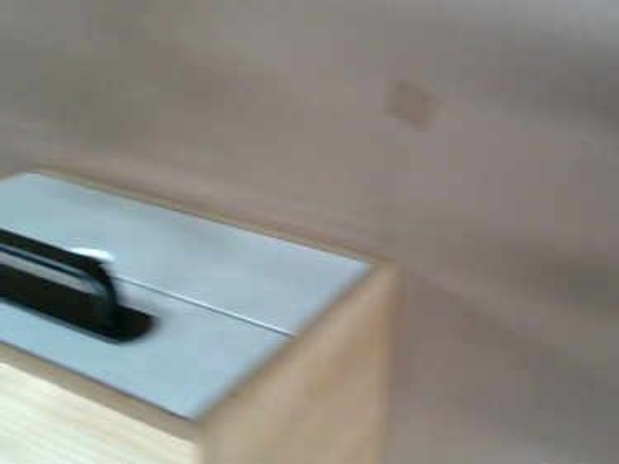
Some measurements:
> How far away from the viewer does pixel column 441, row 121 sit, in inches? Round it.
The camera is separated from pixel column 441, row 121 by 15 in.
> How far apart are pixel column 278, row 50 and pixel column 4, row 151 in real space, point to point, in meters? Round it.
As the crow flies, pixel column 278, row 50 to pixel column 4, row 151 is 0.33 m.
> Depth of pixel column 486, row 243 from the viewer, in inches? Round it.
The distance between the lens and pixel column 486, row 243 is 16 in.
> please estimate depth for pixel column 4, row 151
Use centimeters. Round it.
From the viewpoint of this photo, pixel column 4, row 151 is 63 cm away.
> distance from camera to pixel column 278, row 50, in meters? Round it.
The camera sees pixel column 278, row 50 at a depth of 0.43 m.
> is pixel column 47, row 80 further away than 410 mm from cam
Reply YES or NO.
YES
